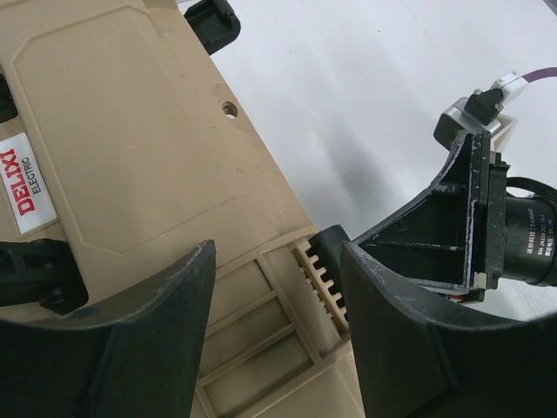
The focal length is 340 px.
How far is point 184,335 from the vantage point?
0.347 ft

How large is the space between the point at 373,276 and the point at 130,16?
19.5cm

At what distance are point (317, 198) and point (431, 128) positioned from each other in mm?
176

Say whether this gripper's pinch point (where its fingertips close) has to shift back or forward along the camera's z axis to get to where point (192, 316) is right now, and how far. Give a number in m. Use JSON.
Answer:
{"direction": "back", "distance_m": 0.034}

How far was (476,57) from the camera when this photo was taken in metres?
0.46

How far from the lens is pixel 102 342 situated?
59mm

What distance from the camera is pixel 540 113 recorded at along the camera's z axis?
437mm

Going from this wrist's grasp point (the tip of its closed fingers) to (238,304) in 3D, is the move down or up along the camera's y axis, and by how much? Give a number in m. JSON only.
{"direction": "down", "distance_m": 0.022}

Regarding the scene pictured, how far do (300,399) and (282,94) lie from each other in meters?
0.37

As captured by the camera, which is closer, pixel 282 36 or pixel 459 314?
pixel 459 314

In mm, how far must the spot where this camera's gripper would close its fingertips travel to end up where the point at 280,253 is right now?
7

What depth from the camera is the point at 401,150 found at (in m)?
0.41

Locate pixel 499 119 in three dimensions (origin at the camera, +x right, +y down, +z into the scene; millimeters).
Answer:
(160, -68, 247)

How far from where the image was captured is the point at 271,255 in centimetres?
15.4

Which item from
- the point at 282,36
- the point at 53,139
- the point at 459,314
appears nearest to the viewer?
the point at 459,314

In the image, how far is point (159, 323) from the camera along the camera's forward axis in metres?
0.09

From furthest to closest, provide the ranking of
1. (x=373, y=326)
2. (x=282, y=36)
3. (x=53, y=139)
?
(x=282, y=36), (x=53, y=139), (x=373, y=326)

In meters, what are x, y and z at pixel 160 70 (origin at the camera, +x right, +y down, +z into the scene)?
(-0.065, -0.076, 0.182)

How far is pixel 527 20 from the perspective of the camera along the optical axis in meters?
0.49

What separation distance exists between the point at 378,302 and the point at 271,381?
2.80 inches

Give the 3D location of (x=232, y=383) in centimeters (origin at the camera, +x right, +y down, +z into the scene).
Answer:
(-2.0, 7.0, 13.7)

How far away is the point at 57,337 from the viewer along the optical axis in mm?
48

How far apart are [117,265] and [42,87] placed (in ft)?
0.35

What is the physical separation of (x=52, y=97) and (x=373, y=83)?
0.38m

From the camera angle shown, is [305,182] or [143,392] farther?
[305,182]

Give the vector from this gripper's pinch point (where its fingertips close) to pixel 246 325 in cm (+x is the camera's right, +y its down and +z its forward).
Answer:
(-1.3, 3.0, -0.5)

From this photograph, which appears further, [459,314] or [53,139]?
[53,139]
